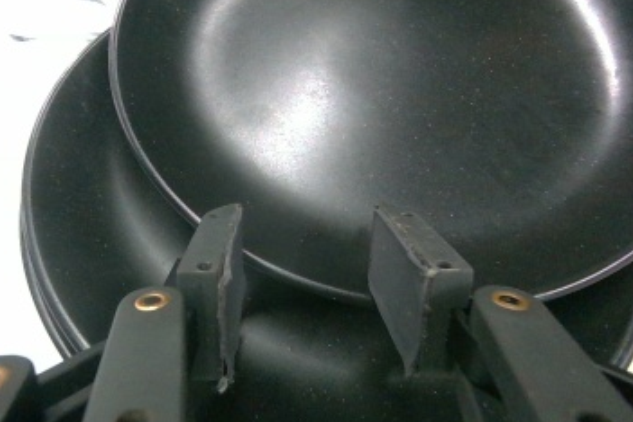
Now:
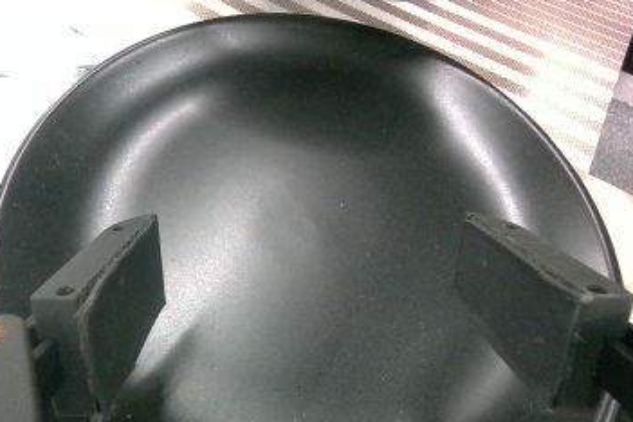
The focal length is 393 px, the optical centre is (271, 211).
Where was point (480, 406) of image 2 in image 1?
hidden
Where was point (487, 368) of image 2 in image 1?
hidden
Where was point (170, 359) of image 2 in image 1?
hidden
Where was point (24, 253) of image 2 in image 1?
[59, 192]
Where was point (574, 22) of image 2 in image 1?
out of view
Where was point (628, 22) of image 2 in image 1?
out of view
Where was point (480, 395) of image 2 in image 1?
hidden
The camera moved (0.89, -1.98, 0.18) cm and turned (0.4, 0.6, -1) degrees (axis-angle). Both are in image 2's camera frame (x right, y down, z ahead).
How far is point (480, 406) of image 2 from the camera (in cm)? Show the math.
Same point in image 1: hidden, so can't triangulate
Depth by eye ≈ 11.8 cm
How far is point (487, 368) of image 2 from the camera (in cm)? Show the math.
Same point in image 1: hidden, so can't triangulate
Depth by eye ≈ 12.7 cm
